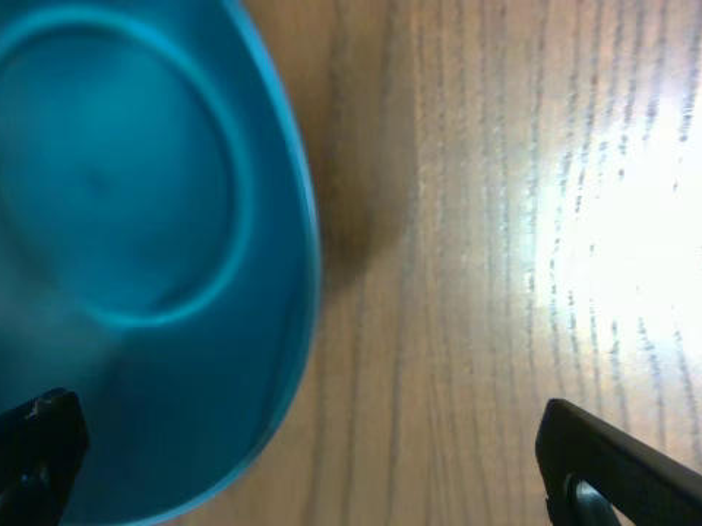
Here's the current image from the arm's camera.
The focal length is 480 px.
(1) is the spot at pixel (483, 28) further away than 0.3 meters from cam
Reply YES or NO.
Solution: NO
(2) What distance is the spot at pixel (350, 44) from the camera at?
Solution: 13.1 centimeters
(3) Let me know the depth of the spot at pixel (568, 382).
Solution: 16.4 centimeters
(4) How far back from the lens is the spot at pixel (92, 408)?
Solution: 15.0 centimeters
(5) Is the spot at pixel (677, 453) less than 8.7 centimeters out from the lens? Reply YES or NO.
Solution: NO
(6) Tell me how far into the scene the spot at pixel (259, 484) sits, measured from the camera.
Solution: 19.5 centimeters
